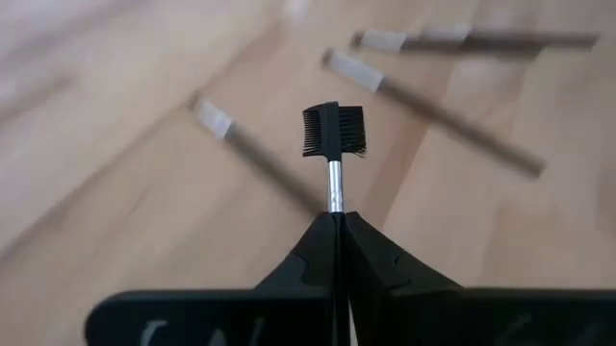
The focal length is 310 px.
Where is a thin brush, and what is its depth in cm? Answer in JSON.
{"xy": [347, 66], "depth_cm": 23.2}
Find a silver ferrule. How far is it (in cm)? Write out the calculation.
Location: (334, 164)
Edge pixels: (334, 160), (336, 211)
Size in pixels = sqrt((336 - 334)^2 + (211 - 160)^2) = 51 px
Physical size ≈ 1.8 cm
Distance from the camera = focal length * physical size / size in pixels = 310 * 1.8 / 51 = 10.9 cm
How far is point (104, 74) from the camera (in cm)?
21.0
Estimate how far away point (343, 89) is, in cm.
21.6
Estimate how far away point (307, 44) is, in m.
0.25
